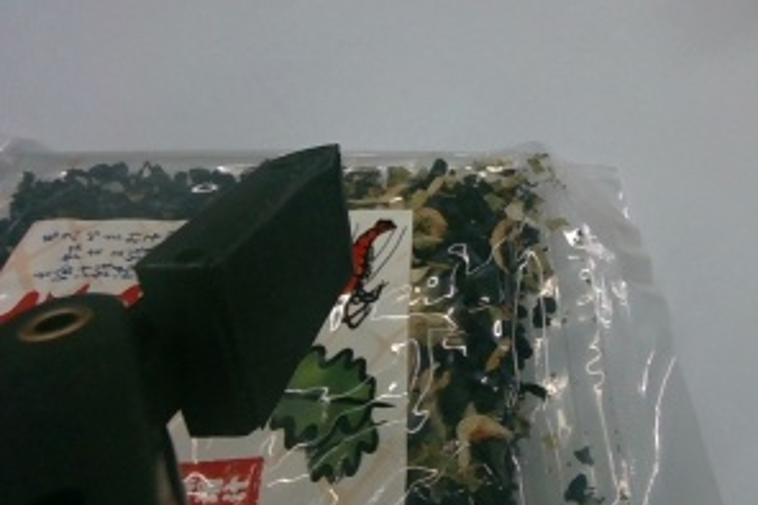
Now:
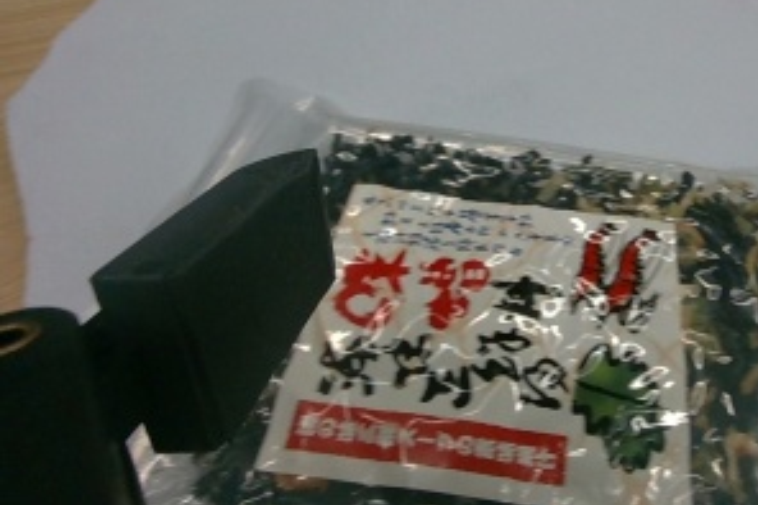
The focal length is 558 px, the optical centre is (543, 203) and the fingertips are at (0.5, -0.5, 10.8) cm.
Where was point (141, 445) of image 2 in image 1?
out of view
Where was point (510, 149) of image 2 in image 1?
[244, 162]
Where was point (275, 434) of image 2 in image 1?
out of view
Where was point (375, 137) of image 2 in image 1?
[78, 170]
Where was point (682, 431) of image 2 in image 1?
[399, 425]
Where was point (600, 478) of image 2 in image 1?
[300, 496]
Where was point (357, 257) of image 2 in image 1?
[21, 302]
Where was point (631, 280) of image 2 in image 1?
[357, 274]
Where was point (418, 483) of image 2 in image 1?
out of view
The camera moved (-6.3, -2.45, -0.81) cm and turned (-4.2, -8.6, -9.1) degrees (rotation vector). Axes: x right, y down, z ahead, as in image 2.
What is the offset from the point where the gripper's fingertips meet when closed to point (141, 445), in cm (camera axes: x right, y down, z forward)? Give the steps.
Same point in image 1: out of view, so can't triangulate
Depth ≈ 14.2 cm
Right of the camera ≈ -10.4 cm
Down from the camera ≈ 6.2 cm
Offset = (right, down, depth) - fingertips = (-10.4, 6.2, 14.2) - (0.5, -0.5, 10.8) = (-10.9, 6.7, 3.4) cm
Would closing now pinch that exact spot? no
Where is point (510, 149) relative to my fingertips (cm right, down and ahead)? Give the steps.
Same point in image 1: (244, 162)
Lens distortion: small
With the camera's turn undone = (244, 162) rotated by (4.2, 8.6, 9.1) degrees = (354, 87)
Parallax in x = 354 - 510 = -156 px
Pixels from centre = 354 - 543 = -189 px
Depth = (focal length * move right - pixels from centre * move ahead) / parallax = (558 * (-6.3) - (-189) * (-0.81)) / (-156) = (-3515.4 - 153.09) / (-156) = -3668.49 / (-156) = 23.5 cm
Right of the camera = (x - centre x) * depth / focal length = (510 - 543) * 23.5 / 558 = -1.4 cm
Down from the camera = (y - centre y) * depth / focal length = (149 - 203) * 23.5 / 558 = -2.3 cm
Offset = (right, down, depth) - fingertips = (-1.4, -2.3, 23.5) - (0.5, -0.5, 10.8) = (-1.9, -1.8, 12.7) cm
Would closing now pinch that exact spot? no
